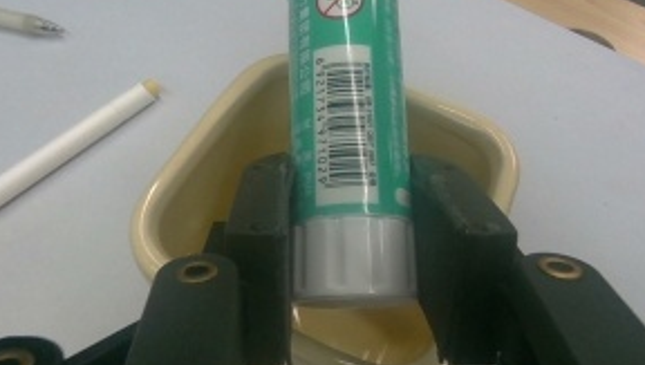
point <569, 278> range from camera	0.07 m
3D distance between point <545, 283> and point <12, 298>	0.22 m
point <191, 180> or point <529, 191> nearer camera	point <191, 180>
farther from camera (point <332, 287> vs point <99, 70>)	point <99, 70>
closer: point <12, 298> or point <545, 283>	point <545, 283>
Distance (point <569, 278>, point <191, 180>)	0.09 m
distance from point <99, 70> to point <332, 287>	0.26 m
